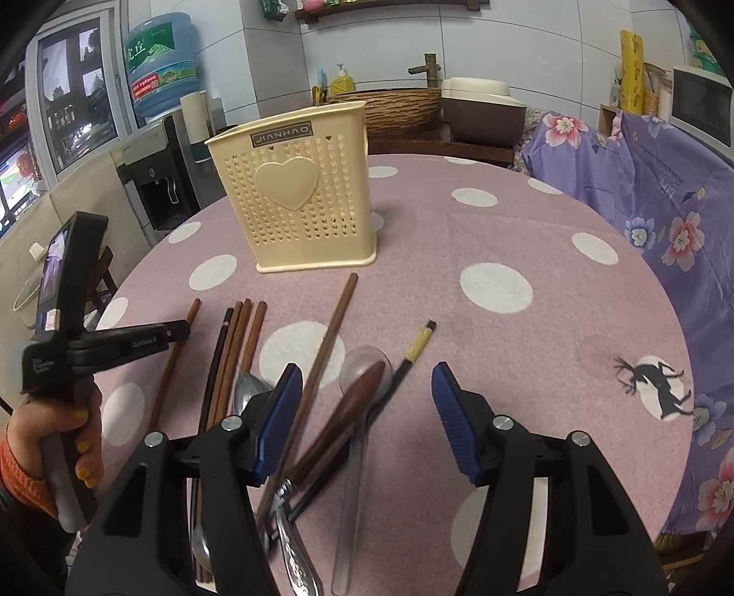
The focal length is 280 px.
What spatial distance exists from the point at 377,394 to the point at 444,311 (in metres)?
0.098

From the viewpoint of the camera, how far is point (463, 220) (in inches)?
13.24

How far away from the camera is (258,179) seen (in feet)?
0.723

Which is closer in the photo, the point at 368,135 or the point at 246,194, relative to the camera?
the point at 246,194

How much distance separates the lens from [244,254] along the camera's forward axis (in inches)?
13.17

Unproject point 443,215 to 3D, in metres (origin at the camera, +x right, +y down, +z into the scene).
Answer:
(0.101, -0.106, 0.350)

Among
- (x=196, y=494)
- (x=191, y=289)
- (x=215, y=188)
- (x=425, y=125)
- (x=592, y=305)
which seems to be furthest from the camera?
(x=215, y=188)

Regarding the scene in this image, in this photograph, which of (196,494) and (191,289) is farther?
(191,289)

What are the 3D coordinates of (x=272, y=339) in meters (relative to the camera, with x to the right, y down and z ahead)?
(-0.080, 0.037, 0.227)

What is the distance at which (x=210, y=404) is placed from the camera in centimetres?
18.1

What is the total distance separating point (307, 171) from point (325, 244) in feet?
0.256

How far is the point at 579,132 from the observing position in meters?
0.484

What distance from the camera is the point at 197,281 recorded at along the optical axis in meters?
0.307

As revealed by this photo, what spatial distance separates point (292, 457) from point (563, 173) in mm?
795

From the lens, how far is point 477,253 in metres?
0.283

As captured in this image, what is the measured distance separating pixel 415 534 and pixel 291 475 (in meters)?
0.078

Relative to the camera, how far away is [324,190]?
232 millimetres

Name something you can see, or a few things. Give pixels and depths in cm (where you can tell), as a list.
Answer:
- black yellow-banded chopstick (415, 349): 20.2 cm
- metal spoon (250, 394)
- cream perforated utensil holder (298, 202): 23.8 cm
- wooden spoon (362, 390): 16.2 cm
- clear spoon (367, 362)
